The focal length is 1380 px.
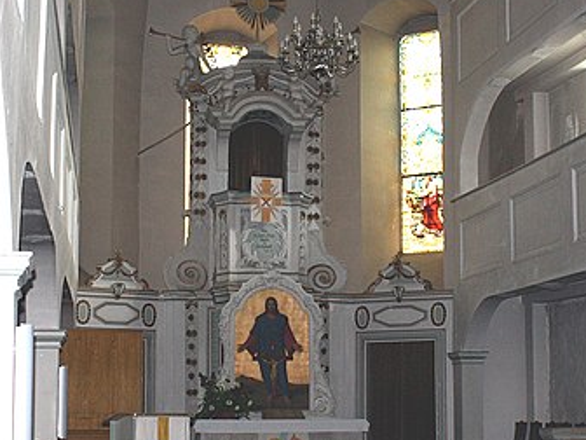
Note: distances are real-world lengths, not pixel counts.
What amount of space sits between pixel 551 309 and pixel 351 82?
5.60 meters

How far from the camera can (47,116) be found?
8.46 metres

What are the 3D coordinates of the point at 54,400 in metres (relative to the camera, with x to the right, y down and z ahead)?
(-2.08, 1.58, 11.97)

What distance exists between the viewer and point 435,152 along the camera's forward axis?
73.4ft

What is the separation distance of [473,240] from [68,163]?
23.4ft

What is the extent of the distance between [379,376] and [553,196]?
535 centimetres

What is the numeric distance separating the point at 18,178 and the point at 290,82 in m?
14.7

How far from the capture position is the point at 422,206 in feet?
73.0

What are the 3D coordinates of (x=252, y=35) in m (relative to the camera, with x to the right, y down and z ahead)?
(-0.71, -3.16, 23.71)

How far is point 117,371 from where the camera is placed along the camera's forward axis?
19.2m

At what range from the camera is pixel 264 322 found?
18551 millimetres

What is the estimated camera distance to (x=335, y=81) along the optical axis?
2241 centimetres

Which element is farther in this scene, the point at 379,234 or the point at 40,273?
the point at 379,234

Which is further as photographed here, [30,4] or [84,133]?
[84,133]

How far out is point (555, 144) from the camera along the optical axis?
1922 centimetres

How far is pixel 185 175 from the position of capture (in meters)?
22.5

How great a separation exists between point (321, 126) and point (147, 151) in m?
2.94

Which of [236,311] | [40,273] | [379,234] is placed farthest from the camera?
[379,234]

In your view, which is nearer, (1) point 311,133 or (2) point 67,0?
(2) point 67,0

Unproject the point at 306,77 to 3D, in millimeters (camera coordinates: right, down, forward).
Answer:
(184, -2011, 19567)

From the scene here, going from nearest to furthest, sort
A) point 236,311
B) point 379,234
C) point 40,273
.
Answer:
point 40,273
point 236,311
point 379,234

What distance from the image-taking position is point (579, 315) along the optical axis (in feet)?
59.7

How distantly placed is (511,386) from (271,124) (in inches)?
206
